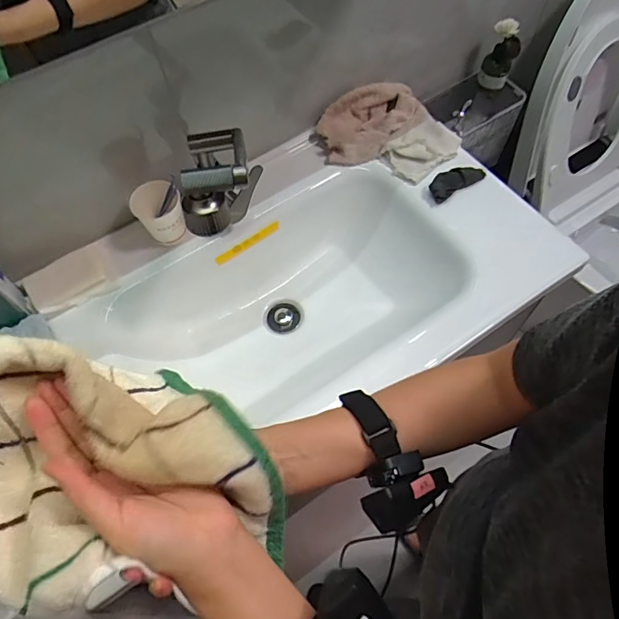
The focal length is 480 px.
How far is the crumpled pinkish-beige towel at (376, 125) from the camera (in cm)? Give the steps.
Opposite edges: (326, 159), (412, 92)
True size ≈ 19.2 cm
Size in the image = √((412 − 326)² + (159 − 92)²) = 109 px
Distance = focal length × true size / size in the image = 480 × 19.2 / 109 = 84.6 cm
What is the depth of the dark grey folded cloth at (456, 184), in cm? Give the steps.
Opposite edges: (431, 197), (481, 169)
True size ≈ 9.5 cm
Size in the image = √((481 − 431)² + (197 − 169)²) = 57 px
Distance = focal length × true size / size in the image = 480 × 9.5 / 57 = 80.0 cm
